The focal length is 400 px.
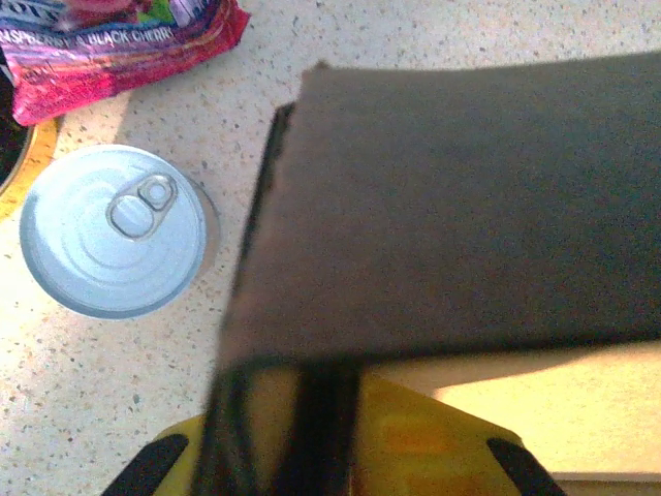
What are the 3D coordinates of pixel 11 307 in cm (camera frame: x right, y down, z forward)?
(-17.5, 3.3, 21.9)

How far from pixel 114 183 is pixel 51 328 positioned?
11.1cm

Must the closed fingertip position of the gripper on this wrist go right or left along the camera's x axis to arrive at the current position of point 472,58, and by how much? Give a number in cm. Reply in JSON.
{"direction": "right", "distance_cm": 9.2}

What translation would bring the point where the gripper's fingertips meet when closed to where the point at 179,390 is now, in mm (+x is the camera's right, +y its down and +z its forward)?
(-90, 50, 143)

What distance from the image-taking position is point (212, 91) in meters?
0.235

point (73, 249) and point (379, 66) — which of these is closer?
point (73, 249)

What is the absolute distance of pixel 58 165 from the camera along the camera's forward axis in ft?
0.541

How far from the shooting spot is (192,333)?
23.6cm

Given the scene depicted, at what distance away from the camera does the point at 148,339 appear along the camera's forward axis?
0.232 m

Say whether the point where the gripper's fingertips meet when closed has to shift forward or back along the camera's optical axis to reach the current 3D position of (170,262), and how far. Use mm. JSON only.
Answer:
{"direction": "forward", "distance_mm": 82}

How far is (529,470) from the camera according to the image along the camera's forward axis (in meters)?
0.055

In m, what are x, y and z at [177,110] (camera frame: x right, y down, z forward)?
(-0.089, -0.079, 0.231)

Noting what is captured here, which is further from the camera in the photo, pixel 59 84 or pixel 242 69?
pixel 242 69

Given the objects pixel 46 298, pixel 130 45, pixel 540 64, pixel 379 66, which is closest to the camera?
pixel 130 45

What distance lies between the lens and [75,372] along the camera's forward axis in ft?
0.740

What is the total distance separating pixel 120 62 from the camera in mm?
193

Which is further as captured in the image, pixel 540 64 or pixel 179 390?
pixel 540 64

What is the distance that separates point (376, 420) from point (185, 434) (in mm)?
31

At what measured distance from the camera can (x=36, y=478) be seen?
0.223 metres

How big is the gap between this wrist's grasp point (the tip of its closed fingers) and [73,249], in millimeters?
137

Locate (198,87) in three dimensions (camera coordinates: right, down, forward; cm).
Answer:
(-7.7, -9.3, 23.3)

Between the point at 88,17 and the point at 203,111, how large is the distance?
68 millimetres

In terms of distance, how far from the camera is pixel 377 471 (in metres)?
0.055

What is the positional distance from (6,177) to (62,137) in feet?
0.123

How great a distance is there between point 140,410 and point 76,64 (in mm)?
186

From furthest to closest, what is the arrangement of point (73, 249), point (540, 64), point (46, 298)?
point (540, 64) > point (46, 298) > point (73, 249)

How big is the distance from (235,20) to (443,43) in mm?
135
